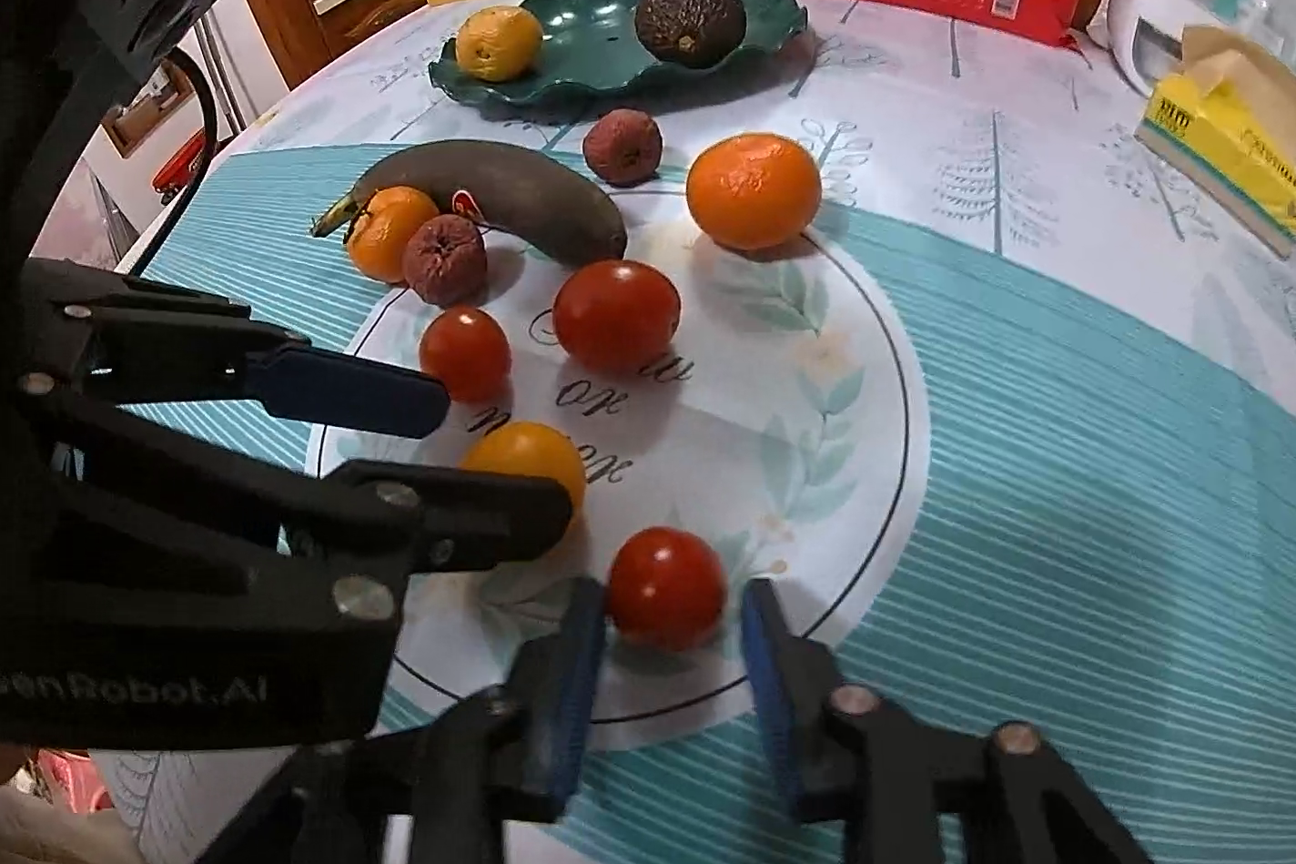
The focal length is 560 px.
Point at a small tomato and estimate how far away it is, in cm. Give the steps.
Location: (667, 587)
Endpoints: (652, 649), (682, 530)
Apparent size = √((682 − 652)² + (649 − 530)²) = 123 px
Physical size ≈ 2.5 cm
Depth = focal length × physical size ÷ apparent size = 560 × 2.5 ÷ 123 = 11.4 cm
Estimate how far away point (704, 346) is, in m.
0.166
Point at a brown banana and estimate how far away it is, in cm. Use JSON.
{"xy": [506, 191], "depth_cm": 17.7}
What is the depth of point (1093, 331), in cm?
15.7
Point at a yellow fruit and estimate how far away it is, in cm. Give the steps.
Location: (524, 459)
Endpoints: (485, 434), (585, 493)
Apparent size = √((585 − 485)² + (493 − 434)²) = 116 px
Physical size ≈ 2.8 cm
Depth = focal length × physical size ÷ apparent size = 560 × 2.8 ÷ 116 = 13.5 cm
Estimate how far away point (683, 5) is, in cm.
21.1
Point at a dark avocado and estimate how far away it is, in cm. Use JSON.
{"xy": [690, 18], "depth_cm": 21.2}
